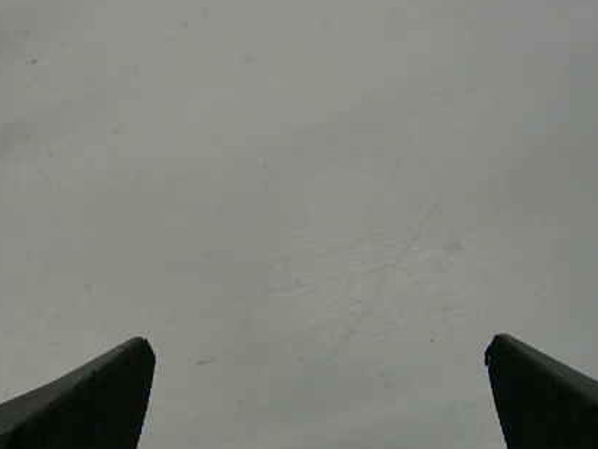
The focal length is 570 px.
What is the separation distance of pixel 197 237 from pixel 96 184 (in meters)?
0.07

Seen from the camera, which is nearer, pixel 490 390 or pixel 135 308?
pixel 490 390

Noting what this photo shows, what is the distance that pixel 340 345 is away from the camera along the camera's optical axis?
0.30 meters

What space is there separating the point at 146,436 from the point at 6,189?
17.0 centimetres

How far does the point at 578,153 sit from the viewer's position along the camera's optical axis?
31.3 cm

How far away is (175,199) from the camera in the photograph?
1.096 feet

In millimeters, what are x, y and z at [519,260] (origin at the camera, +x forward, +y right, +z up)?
(303, 120, -20)

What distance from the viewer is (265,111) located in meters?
0.34

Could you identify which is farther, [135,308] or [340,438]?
[135,308]

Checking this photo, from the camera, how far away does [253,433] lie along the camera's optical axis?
0.30m

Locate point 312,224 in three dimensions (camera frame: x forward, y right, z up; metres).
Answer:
(0.321, 0.008, 0.000)

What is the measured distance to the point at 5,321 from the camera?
329 mm

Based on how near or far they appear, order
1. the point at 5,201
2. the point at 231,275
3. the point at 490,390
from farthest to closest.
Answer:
the point at 5,201
the point at 231,275
the point at 490,390

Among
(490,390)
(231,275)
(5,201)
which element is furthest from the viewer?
(5,201)

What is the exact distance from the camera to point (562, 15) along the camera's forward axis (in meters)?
0.33

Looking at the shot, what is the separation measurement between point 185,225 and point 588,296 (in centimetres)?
22.5

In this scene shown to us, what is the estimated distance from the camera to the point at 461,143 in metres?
0.32

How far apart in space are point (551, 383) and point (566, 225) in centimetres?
22.4

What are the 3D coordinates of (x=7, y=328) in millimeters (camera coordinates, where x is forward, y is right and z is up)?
(327, -166, -60)

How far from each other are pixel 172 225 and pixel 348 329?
117 mm

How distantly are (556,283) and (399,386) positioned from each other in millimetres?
101

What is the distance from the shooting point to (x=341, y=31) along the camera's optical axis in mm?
347

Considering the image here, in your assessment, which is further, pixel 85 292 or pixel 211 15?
pixel 211 15
